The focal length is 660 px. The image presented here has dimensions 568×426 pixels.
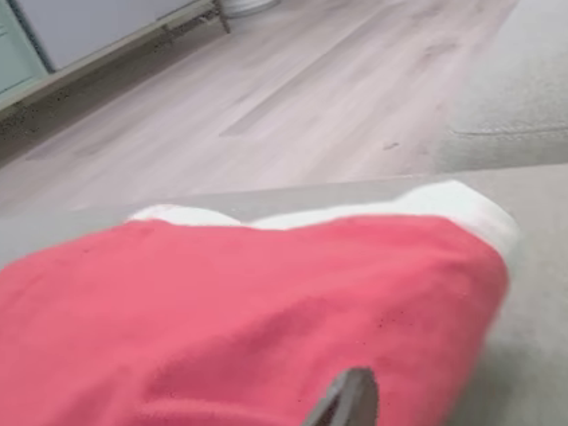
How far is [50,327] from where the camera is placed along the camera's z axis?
7.98 inches

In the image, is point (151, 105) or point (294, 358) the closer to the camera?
point (294, 358)

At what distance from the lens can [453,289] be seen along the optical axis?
0.513 ft

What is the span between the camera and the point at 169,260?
0.213 meters

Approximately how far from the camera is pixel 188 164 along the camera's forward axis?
1.795m

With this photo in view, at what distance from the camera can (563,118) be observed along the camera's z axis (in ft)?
1.536

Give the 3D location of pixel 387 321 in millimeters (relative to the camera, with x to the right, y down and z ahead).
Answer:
(22, 24, 149)

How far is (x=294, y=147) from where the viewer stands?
65.30 inches

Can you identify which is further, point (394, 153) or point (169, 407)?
point (394, 153)

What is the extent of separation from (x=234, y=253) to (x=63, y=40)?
2.449 m

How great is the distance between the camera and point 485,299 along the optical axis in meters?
0.163

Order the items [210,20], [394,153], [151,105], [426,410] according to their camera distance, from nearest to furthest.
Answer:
1. [426,410]
2. [394,153]
3. [151,105]
4. [210,20]

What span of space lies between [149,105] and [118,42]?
0.372 m

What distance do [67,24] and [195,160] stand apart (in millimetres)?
961

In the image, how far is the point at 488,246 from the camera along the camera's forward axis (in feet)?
0.545

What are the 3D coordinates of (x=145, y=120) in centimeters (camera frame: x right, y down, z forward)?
(-39.2, -26.6, 230.3)

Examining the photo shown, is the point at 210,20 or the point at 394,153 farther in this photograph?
the point at 210,20

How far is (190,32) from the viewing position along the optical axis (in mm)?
3388

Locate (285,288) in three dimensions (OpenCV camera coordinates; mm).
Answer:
(0, 18, 171)

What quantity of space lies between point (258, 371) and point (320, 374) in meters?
0.014

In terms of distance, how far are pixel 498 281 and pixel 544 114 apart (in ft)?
1.157

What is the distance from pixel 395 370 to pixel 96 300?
9.6cm

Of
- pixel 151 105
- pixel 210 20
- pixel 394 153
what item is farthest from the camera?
pixel 210 20
